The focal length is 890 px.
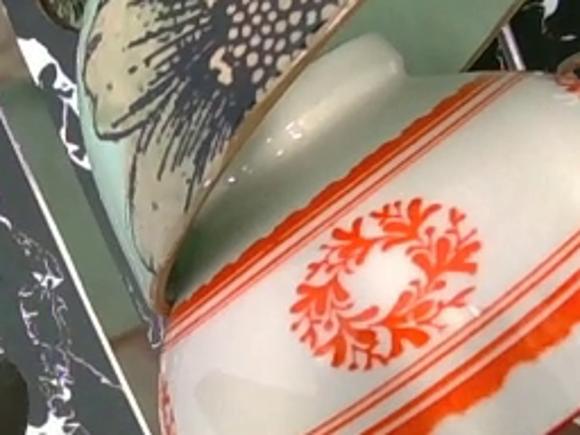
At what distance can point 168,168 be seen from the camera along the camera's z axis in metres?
0.128

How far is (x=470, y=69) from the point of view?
0.810 feet

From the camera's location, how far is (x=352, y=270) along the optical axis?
0.118 meters

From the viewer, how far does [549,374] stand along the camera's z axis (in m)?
0.109

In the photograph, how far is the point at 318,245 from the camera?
123 millimetres

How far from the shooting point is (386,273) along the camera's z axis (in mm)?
116

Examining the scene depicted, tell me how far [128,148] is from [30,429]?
0.806 ft

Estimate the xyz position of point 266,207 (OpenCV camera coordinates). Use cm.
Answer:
(-0.4, -0.1, 13.2)

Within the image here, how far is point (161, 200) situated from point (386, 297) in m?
0.038

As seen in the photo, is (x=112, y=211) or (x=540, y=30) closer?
(x=112, y=211)

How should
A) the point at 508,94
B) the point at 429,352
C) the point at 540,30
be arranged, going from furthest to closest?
1. the point at 540,30
2. the point at 508,94
3. the point at 429,352

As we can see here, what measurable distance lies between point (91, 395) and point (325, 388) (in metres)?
0.235

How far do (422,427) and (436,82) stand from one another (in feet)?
0.187

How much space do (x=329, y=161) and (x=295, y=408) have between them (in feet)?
0.120

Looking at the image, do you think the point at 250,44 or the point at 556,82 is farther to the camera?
the point at 556,82

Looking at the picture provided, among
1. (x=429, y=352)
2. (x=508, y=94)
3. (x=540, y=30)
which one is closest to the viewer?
(x=429, y=352)

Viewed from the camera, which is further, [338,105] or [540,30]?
[540,30]

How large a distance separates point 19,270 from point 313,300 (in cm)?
23.5

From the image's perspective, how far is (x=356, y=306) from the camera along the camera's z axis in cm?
11.6

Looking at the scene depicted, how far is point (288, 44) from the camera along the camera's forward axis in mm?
115

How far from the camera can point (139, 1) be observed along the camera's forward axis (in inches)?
5.22

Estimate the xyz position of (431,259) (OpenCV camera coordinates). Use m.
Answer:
(0.018, 0.006, 0.115)

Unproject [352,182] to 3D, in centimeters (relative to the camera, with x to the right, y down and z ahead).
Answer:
(0.9, -0.5, 12.6)
